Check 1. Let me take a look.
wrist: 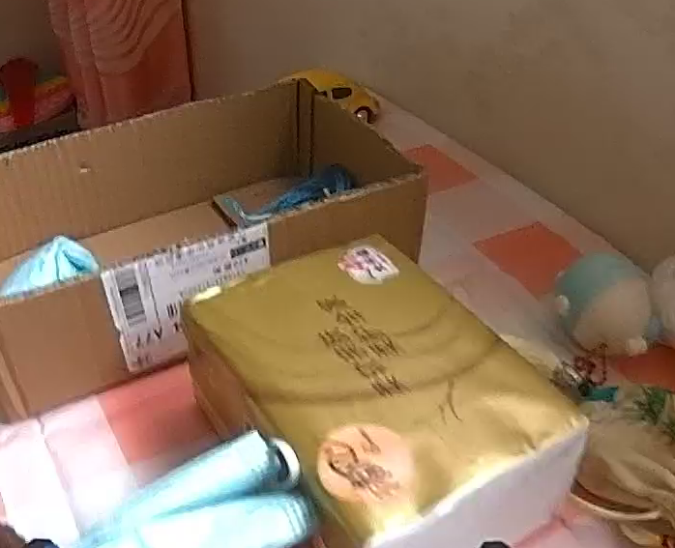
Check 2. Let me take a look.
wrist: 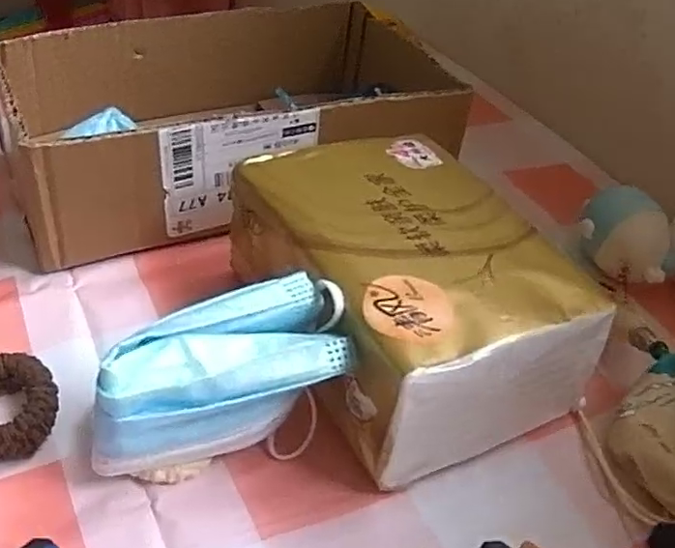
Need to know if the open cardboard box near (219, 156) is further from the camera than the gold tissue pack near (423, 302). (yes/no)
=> Yes.
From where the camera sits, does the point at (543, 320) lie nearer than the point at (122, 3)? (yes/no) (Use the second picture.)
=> Yes.
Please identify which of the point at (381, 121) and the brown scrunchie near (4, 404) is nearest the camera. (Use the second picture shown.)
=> That would be the brown scrunchie near (4, 404).
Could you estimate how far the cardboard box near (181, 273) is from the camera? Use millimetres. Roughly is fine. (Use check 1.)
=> That's 300mm.
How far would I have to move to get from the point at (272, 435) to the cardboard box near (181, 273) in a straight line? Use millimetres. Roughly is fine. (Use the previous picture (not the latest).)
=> Close to 101mm.
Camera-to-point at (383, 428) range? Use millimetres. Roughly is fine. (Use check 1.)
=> About 223mm from the camera.
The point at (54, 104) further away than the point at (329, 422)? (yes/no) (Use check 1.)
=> Yes.
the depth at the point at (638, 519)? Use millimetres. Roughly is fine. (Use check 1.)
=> Depth: 247mm.
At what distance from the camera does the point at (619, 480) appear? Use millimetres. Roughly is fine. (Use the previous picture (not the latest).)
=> That's 256mm.
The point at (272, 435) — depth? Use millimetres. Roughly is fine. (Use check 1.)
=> It's about 227mm away.
